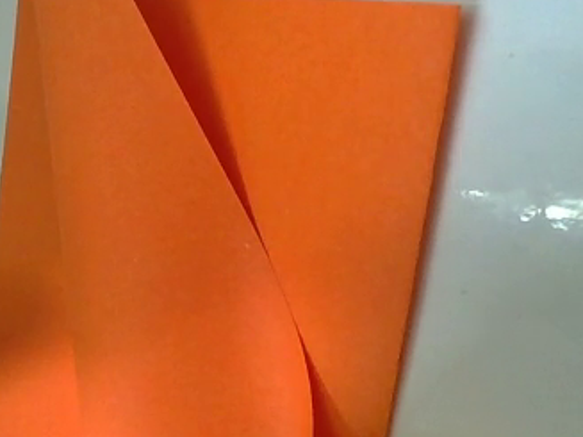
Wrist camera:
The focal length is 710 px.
camera-to-spot at (291, 93) distance - 8.9 cm
depth reading for the spot at (334, 329) - 8.7 cm
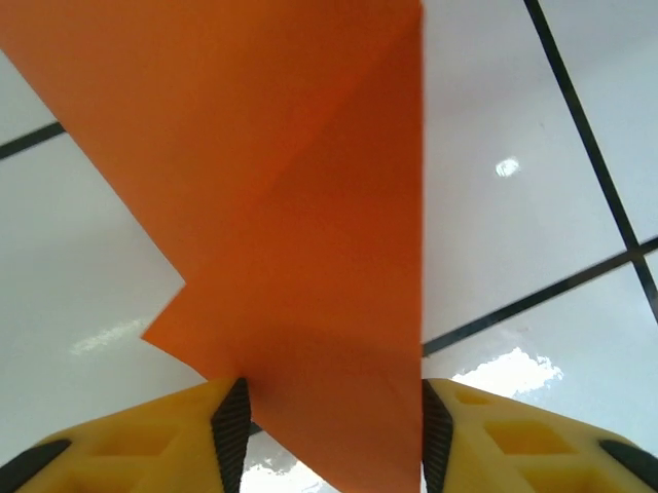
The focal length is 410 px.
camera-to-spot at (425, 242) distance - 11.8 cm
depth reading for the spot at (630, 144) - 11.9 cm
